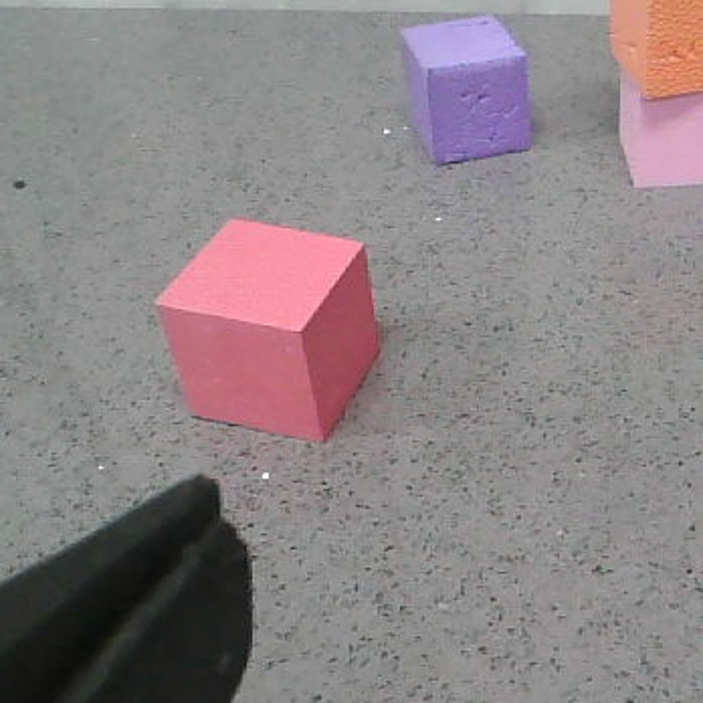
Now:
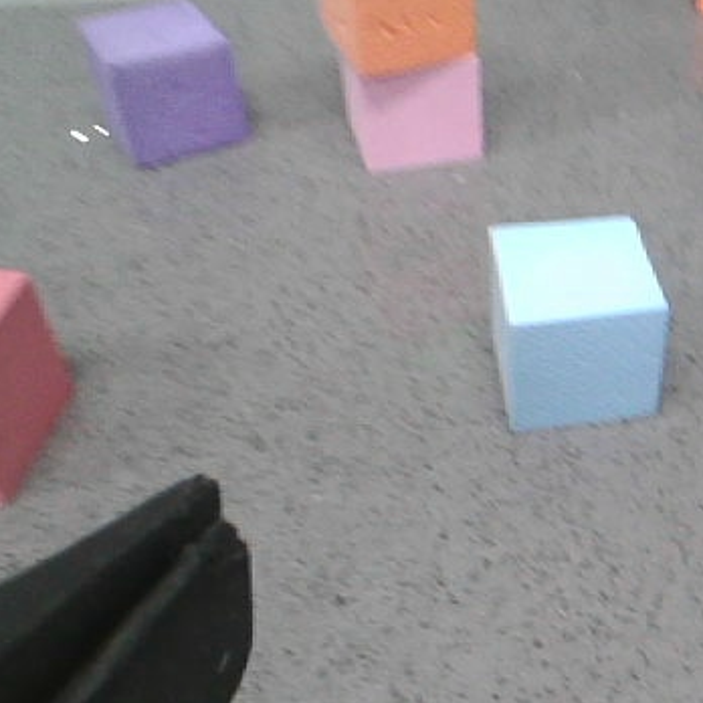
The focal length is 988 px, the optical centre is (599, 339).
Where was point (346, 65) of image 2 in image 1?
[626, 86]
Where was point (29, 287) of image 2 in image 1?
[361, 256]
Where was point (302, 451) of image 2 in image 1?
[568, 432]
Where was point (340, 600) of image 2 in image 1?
[599, 570]
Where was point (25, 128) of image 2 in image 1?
[341, 119]
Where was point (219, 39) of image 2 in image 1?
[518, 52]
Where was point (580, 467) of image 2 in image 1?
out of view
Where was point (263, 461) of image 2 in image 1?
[534, 436]
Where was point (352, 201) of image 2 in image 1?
[619, 211]
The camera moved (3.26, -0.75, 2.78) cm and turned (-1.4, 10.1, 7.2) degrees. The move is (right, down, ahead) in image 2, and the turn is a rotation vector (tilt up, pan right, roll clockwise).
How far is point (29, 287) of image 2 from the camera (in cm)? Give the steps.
Match in image 1: (361, 256)
Lens distortion: small
Without the rotation = (361, 256) rotated by (1.4, -10.1, -7.2) degrees = (155, 270)
Parallax in x = 155 − 29 = 126 px
Pixels from centre = 155 − 599 = -444 px
Depth = (focal length × move right − pixels from centre × move ahead) / parallax = (988 × 3.26 − (-444) × 2.78) / 126 = (3220.88 − (-1234.32)) / 126 = 4455.2 / 126 = 35.4 cm
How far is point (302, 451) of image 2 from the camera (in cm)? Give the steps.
Match in image 1: (568, 432)
Lens distortion: small
Without the rotation = (568, 432) rotated by (1.4, -10.1, -7.2) degrees = (402, 424)
Parallax in x = 402 − 302 = 100 px
Pixels from centre = 402 − 599 = -197 px
Depth = (focal length × move right − pixels from centre × move ahead) / parallax = (988 × 3.26 − (-197) × 2.78) / 100 = (3220.88 − (-547.66)) / 100 = 3768.54 / 100 = 37.7 cm
